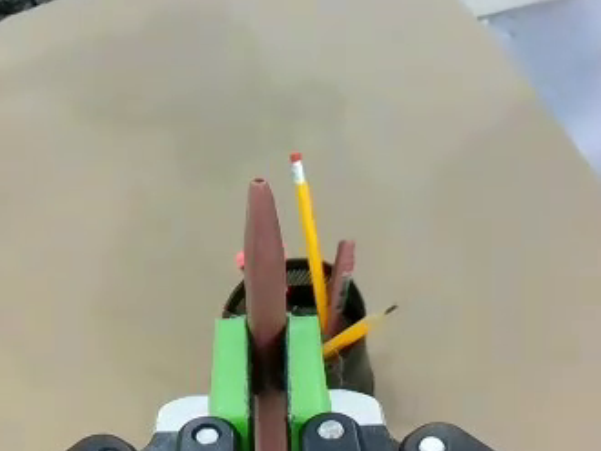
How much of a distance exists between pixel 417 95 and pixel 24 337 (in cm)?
42.1

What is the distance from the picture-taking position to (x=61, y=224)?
0.58 metres

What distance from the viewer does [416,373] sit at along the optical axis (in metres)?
0.45

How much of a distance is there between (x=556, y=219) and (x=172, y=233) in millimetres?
321

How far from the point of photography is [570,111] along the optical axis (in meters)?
1.91

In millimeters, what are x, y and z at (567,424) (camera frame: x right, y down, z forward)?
(178, 134, 403)

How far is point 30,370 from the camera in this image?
19.30 inches

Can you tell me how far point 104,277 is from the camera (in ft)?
1.77

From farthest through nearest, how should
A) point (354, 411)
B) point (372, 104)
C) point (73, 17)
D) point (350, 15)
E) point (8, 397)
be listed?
point (73, 17) > point (350, 15) > point (372, 104) > point (8, 397) > point (354, 411)

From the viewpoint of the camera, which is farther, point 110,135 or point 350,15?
point 350,15

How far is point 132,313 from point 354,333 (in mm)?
220

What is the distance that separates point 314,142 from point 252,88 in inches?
4.28

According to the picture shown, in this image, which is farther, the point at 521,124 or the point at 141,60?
the point at 141,60

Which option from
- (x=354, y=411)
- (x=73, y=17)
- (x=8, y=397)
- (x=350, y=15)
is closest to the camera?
(x=354, y=411)

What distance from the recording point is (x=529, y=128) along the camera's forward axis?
1.880 ft

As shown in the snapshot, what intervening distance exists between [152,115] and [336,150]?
204 millimetres

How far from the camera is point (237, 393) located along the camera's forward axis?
0.395 ft

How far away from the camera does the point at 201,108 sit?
65.7 centimetres

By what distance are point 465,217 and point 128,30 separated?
0.49 m

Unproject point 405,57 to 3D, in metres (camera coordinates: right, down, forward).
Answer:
(0.109, -0.172, 0.660)

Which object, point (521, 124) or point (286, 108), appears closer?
point (521, 124)

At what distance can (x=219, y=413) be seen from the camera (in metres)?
0.12

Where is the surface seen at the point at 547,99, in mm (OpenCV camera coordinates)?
(780, -386, 1954)
